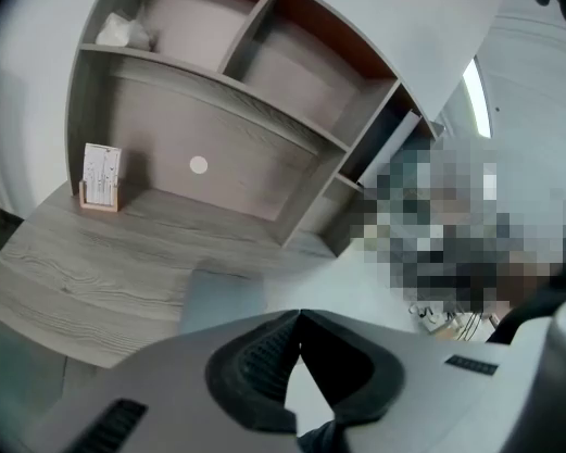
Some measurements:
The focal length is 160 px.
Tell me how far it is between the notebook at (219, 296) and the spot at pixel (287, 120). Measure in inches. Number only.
17.2
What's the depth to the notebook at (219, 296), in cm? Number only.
29.8
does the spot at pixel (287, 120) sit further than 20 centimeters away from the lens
Yes
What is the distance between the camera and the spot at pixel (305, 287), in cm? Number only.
43.1
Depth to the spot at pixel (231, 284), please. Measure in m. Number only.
0.333
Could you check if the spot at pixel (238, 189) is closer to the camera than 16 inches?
No
